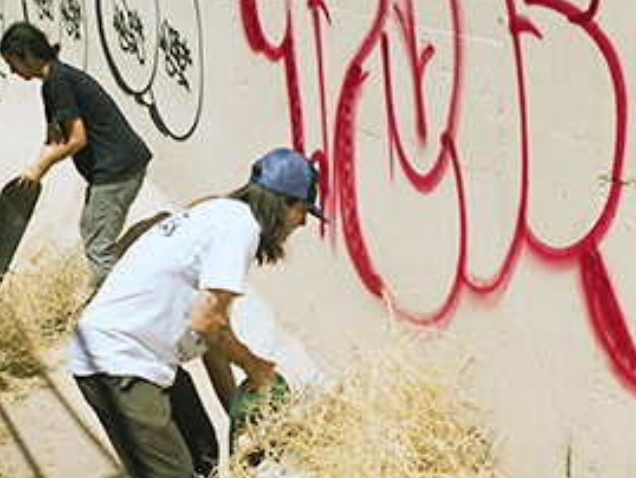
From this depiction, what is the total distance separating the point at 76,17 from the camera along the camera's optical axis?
9135mm

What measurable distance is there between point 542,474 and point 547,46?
1.49 m

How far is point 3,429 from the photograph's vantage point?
6013 millimetres

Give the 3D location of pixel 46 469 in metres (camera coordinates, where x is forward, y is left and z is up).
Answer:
(5.58, 1.28, -1.08)

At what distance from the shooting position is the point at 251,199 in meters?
3.91

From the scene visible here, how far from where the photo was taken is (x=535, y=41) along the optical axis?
13.8 ft

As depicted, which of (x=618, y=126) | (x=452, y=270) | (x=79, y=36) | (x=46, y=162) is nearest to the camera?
(x=618, y=126)

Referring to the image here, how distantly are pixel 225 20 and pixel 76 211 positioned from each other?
243 centimetres

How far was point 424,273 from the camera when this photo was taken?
16.5ft

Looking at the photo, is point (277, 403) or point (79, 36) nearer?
point (277, 403)

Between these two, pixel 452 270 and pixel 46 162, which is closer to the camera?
pixel 452 270

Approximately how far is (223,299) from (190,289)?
0.76ft

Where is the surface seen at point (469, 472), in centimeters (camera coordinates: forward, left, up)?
(457, -56, -87)

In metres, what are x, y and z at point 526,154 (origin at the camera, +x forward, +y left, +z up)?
(4.32, -0.71, 0.29)

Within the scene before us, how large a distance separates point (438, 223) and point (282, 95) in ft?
5.07

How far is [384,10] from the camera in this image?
514 cm

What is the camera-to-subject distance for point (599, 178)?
399 cm

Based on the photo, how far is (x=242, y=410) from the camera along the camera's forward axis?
432cm

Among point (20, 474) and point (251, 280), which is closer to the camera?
point (20, 474)

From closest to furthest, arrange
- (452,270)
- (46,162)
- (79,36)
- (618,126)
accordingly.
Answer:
1. (618,126)
2. (452,270)
3. (46,162)
4. (79,36)

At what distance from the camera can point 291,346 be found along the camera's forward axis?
6263 mm

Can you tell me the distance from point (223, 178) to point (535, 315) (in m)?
3.01

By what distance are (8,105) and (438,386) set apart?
260 inches
